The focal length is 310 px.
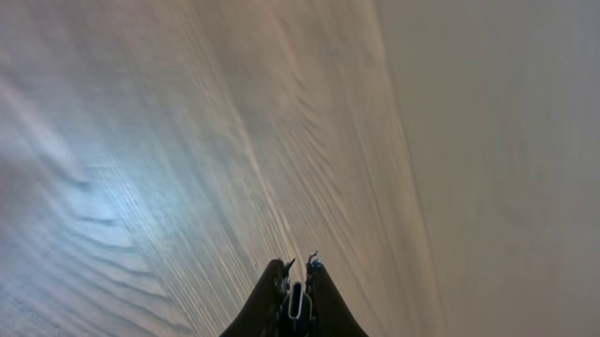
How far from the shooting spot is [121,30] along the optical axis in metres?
0.26

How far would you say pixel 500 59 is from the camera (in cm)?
49.0

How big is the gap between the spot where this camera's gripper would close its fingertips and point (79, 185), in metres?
0.23

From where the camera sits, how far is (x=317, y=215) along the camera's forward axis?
0.45 meters

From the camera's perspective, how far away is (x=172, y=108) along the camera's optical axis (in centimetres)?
29.5

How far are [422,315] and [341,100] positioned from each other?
584 millimetres

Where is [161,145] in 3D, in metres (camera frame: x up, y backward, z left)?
(0.022, -0.288, 0.132)

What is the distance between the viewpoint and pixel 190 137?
1.014 feet

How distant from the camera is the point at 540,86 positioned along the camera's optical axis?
47.7 centimetres

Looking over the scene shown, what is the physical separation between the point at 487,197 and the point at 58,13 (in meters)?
0.71

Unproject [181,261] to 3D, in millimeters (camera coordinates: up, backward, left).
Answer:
(-93, -305, 120)

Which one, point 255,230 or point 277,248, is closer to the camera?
point 255,230

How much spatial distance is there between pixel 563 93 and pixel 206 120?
1.732ft

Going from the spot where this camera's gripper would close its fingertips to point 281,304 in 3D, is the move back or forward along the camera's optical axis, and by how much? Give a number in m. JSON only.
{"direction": "back", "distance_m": 0.019}

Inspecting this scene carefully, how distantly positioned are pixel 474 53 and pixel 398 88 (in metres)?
0.15

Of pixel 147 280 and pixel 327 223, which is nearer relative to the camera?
pixel 147 280

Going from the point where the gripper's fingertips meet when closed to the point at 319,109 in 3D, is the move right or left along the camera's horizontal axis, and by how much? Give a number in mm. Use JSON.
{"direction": "right", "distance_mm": 28}

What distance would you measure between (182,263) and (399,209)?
474 mm

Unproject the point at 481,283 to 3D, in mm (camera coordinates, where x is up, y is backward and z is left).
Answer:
(-277, -730, -437)

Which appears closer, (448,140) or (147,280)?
(147,280)

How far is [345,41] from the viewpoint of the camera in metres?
0.50

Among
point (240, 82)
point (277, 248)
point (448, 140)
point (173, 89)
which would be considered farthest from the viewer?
point (448, 140)

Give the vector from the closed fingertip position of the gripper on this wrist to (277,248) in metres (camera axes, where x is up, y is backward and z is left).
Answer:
(-0.070, -0.302, 0.029)

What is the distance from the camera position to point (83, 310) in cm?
24.7

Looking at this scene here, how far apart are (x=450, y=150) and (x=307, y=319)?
2.041 feet

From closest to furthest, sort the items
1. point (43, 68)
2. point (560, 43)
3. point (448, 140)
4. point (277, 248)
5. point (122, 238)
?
point (43, 68), point (122, 238), point (277, 248), point (560, 43), point (448, 140)

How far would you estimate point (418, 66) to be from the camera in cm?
57.2
